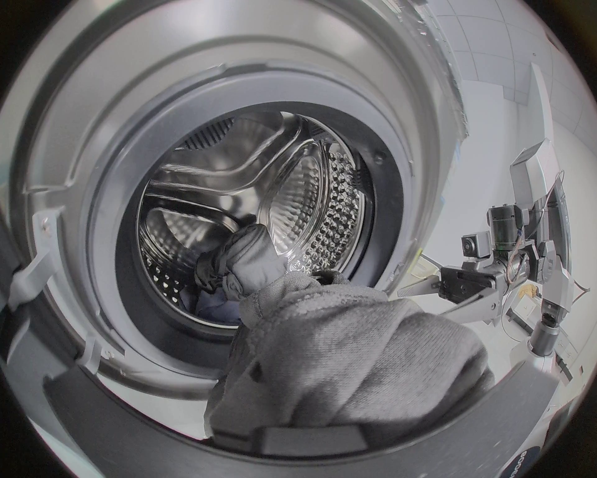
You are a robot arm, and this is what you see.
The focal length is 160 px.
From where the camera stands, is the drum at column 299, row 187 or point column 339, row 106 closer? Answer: point column 339, row 106
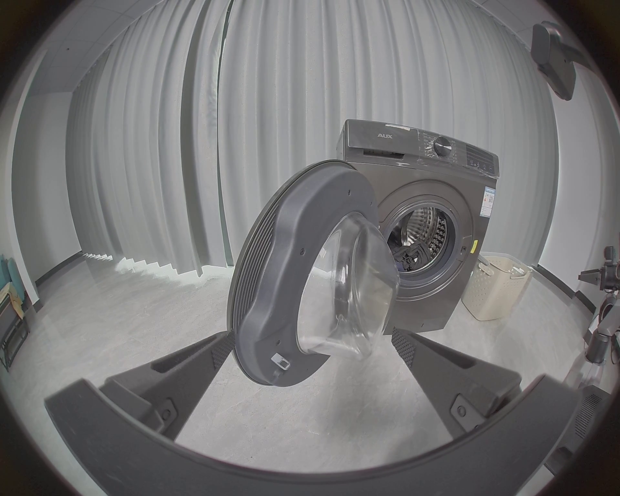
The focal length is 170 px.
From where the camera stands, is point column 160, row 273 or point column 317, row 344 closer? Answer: point column 317, row 344
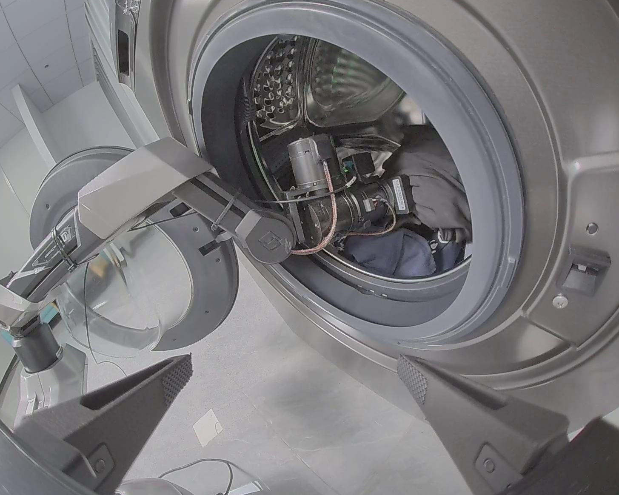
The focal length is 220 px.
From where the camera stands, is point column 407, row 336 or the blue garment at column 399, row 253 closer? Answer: point column 407, row 336
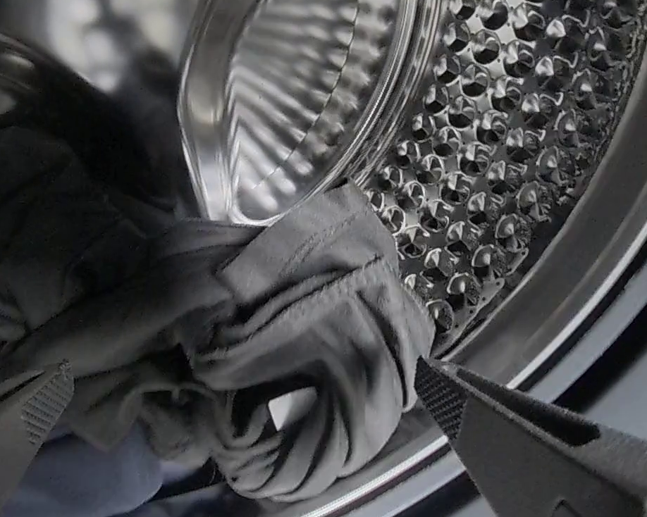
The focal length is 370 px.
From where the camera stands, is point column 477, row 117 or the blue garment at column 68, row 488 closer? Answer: blue garment at column 68, row 488
